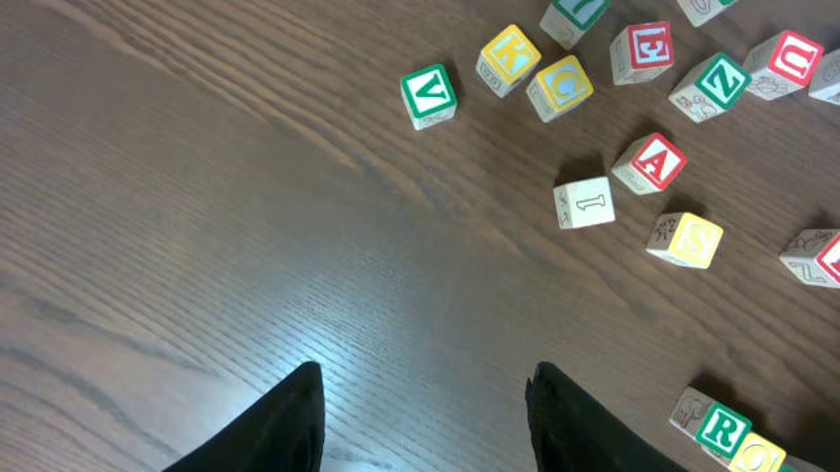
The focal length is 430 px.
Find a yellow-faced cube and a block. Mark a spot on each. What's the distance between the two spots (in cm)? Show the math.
Yellow-faced cube: pixel (687, 236), depth ≈ 28.2 cm
Block: pixel (508, 58), depth ≈ 28.2 cm
Difference across the image ≈ 16.8 cm
Depth difference = 28.2 − 28.2 = 0.0 cm
Distance = √(difference across the image² + depth difference²) = √(16.8² + 0.0²) = 16.8 cm
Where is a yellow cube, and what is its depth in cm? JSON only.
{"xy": [765, 451], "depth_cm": 28.2}
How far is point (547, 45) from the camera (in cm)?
31.2
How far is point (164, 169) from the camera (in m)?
0.311
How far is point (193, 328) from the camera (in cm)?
31.1
